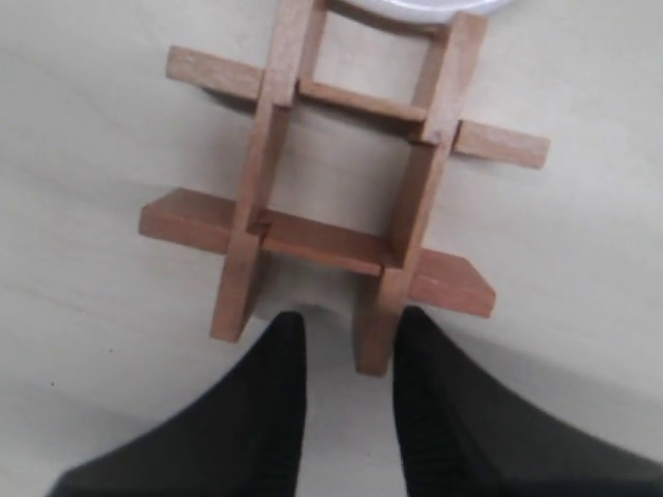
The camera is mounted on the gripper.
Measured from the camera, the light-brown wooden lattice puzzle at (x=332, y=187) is 13 centimeters away.
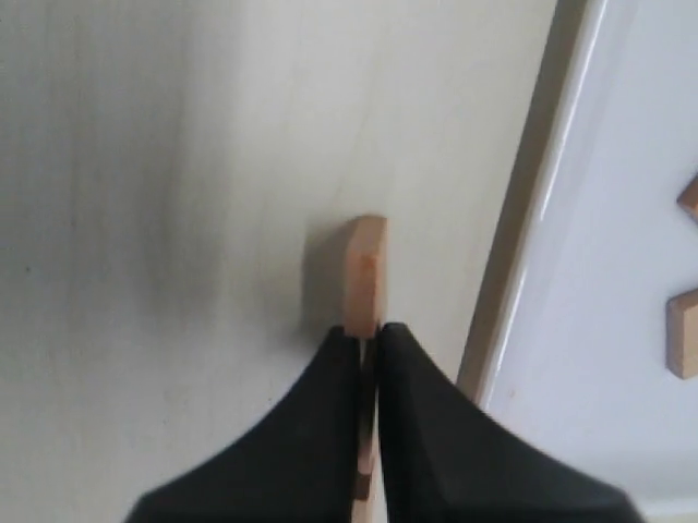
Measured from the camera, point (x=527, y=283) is 13 centimeters away.
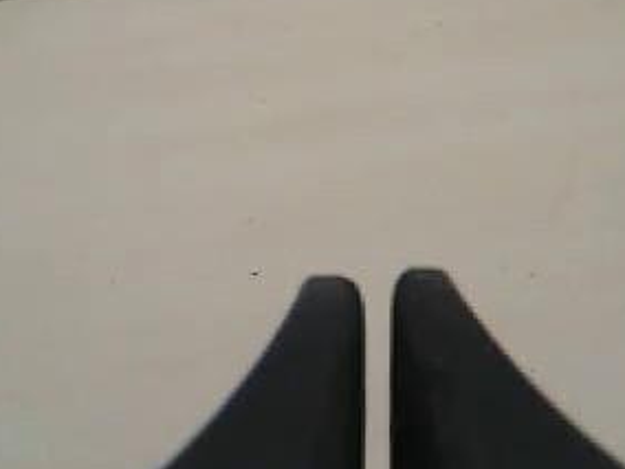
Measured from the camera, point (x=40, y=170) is 53 centimeters away.
